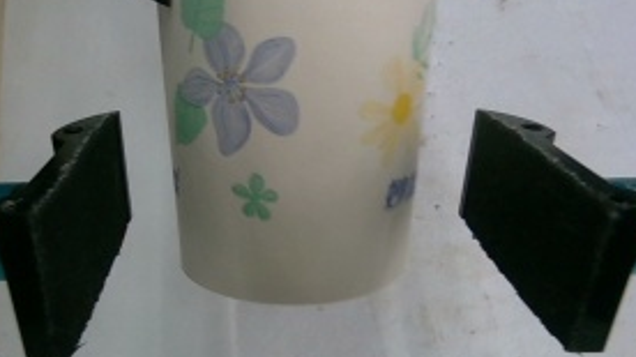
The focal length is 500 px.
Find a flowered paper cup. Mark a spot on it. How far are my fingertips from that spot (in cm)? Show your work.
Where the fingertips would meet: pixel (295, 198), depth: about 11.2 cm
Flowered paper cup: pixel (298, 19), depth: about 8.1 cm
Ahead = object depth - fingertip depth = 8.1 - 11.2 = -3.1 cm
Right of the fingertips: about -0.2 cm
Down from the fingertips: about -3.1 cm
Straight-line distance = sqrt(ahead^2 + right^2 + down^2) = sqrt((-3.1)^2 + (-0.2)^2 + (-3.1)^2) = 4.4 cm
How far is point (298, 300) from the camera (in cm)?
9.8
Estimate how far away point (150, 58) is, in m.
0.228
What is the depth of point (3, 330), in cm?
17.5
